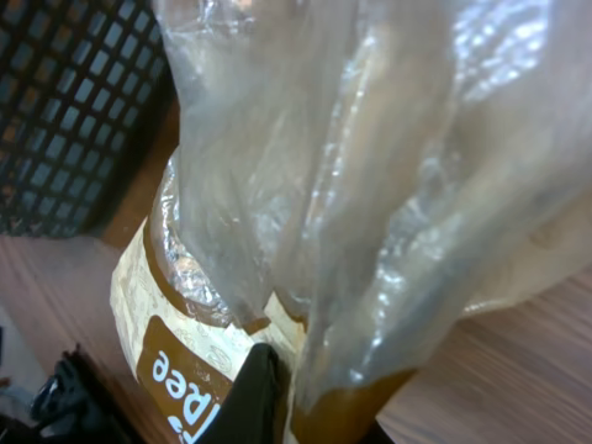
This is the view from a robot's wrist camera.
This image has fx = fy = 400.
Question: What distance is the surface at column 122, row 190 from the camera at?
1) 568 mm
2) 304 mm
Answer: 1

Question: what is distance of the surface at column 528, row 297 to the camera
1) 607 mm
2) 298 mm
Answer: 2

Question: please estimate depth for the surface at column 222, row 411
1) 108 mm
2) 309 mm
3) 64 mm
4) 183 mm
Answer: 3

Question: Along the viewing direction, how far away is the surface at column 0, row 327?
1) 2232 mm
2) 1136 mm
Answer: 1

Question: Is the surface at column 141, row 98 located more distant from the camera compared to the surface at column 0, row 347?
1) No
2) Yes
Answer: 1

